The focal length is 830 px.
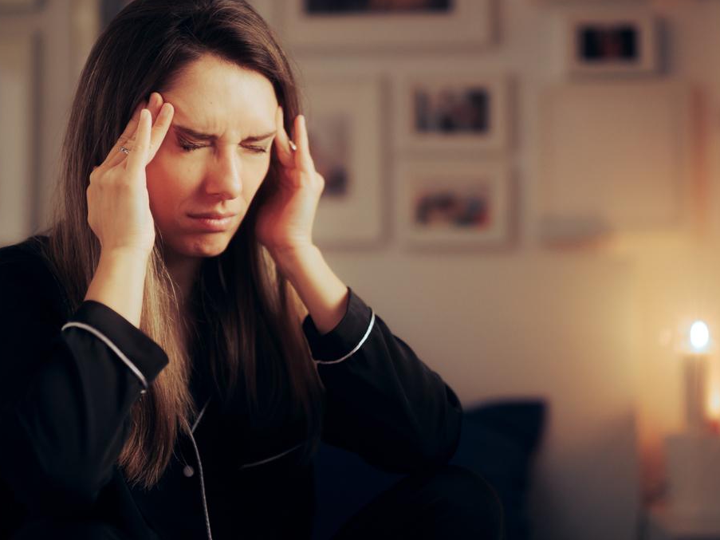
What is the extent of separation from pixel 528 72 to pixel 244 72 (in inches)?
49.9

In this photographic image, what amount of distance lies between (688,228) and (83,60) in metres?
1.75

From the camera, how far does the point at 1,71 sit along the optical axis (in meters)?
2.36

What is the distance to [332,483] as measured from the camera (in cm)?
187

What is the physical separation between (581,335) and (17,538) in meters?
1.57

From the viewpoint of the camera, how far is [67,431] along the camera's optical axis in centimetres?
101

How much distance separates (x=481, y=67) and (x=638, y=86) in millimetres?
436

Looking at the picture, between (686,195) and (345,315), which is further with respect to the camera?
(686,195)

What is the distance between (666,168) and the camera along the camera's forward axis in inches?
89.3

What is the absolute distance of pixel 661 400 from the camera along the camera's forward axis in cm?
231

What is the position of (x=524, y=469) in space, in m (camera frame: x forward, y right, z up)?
(2.04, 0.40, -0.49)

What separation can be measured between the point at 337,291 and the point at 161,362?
0.34m

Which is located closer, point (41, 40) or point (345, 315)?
point (345, 315)

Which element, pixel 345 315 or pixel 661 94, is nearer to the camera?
pixel 345 315

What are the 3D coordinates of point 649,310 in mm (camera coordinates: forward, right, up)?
(2299, 808, -113)

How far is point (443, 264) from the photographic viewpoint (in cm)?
230

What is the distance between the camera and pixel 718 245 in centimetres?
229

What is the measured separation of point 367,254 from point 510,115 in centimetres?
56

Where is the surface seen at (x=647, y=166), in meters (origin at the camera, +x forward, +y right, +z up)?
(2.27, 0.80, 0.29)

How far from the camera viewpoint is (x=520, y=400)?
2211 mm

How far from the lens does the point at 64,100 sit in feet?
7.76
